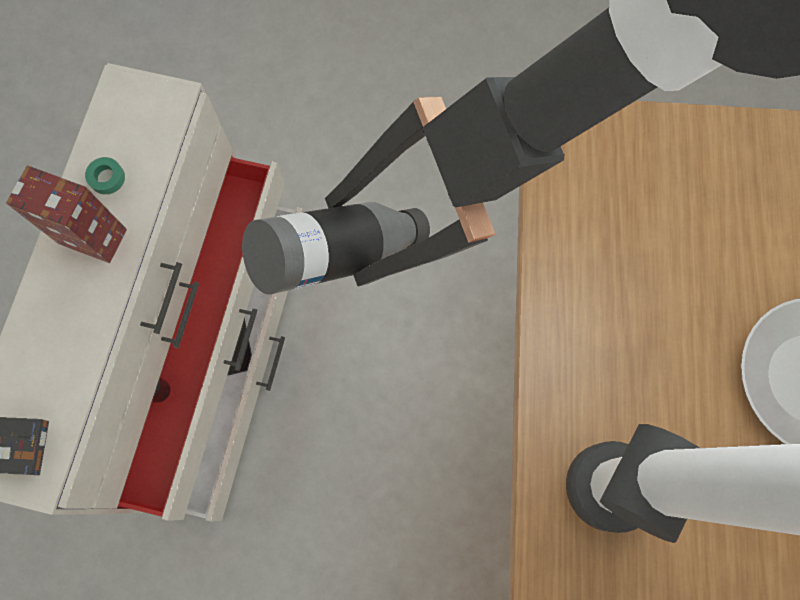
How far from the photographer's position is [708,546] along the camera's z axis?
817 millimetres

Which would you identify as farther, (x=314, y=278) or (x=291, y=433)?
(x=291, y=433)

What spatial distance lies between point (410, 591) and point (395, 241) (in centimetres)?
131.3

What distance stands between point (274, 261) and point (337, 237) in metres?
0.047

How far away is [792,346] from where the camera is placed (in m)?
0.872

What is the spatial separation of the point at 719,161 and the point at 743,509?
57.1 cm

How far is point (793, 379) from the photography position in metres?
0.862

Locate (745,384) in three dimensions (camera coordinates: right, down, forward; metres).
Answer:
(0.385, 0.094, 0.839)

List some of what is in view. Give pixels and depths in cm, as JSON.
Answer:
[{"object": "bottle", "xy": [326, 243], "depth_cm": 49.6}]

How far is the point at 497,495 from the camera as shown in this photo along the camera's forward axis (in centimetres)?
171.4

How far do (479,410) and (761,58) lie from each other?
4.932 feet

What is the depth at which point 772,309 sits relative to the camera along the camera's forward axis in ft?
2.829

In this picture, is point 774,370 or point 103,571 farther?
point 103,571

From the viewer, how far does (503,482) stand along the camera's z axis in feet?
5.647

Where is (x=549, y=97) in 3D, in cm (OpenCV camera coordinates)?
(7.3, -9.8, 36.7)

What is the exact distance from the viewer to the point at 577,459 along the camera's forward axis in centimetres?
81.5

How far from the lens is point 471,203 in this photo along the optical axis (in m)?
0.436

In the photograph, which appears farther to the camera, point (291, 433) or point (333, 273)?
point (291, 433)
